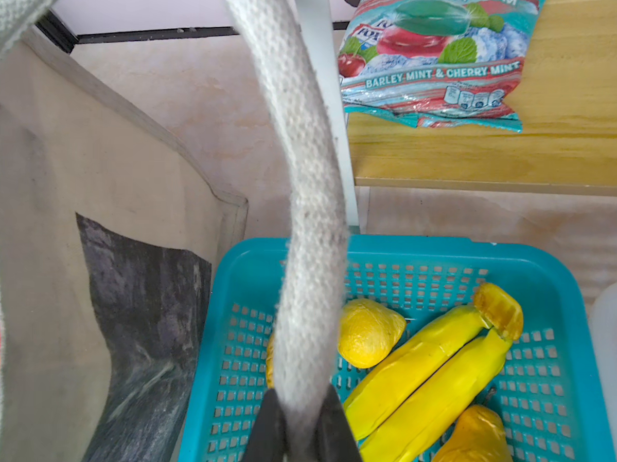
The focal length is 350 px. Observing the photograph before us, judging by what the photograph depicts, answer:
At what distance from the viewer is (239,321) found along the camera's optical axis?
30.2 centimetres

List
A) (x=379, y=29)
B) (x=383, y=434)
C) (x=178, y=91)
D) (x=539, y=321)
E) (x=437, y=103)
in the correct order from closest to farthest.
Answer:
1. (x=437, y=103)
2. (x=379, y=29)
3. (x=539, y=321)
4. (x=383, y=434)
5. (x=178, y=91)

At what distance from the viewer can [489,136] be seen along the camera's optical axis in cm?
21.8

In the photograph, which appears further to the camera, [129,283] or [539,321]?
[539,321]

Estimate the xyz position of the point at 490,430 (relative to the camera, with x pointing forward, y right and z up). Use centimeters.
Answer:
(27.5, 13.6, -14.0)

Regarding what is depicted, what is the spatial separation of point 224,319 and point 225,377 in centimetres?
4.4

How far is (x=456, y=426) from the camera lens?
29.3 cm

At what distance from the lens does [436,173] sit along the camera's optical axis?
0.22 metres

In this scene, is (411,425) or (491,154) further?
(411,425)

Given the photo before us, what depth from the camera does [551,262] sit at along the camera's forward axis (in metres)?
0.24

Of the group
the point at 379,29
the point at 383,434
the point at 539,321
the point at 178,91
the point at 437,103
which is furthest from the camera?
the point at 178,91

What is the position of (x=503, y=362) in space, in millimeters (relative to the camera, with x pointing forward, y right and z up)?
(281, 151, -95)

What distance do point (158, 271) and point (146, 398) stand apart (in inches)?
3.02

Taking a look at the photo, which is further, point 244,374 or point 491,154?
point 244,374

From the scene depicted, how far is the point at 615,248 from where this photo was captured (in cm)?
32.7

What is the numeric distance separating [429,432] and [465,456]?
34mm

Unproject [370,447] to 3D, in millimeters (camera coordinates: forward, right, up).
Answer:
(279, 47, -155)

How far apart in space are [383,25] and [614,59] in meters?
0.15

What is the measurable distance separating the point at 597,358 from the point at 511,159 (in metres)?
0.12

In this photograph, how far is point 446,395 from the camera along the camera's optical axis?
0.29 metres

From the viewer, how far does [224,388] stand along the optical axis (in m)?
0.28

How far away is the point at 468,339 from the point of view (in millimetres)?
293

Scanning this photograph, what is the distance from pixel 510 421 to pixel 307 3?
1.022ft
